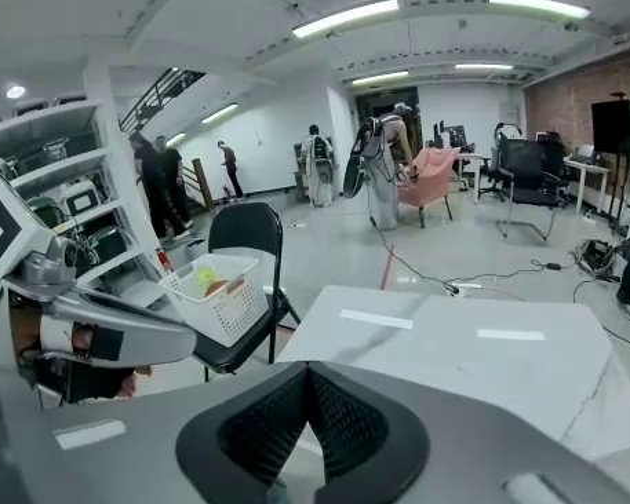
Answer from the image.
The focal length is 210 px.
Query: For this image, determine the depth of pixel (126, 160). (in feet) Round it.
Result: 5
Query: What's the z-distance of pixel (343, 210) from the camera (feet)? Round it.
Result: 11
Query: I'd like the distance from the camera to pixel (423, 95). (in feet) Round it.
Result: 14
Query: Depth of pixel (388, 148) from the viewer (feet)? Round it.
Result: 6
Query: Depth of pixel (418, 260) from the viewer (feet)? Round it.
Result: 5
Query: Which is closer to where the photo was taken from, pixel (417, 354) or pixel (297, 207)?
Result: pixel (417, 354)
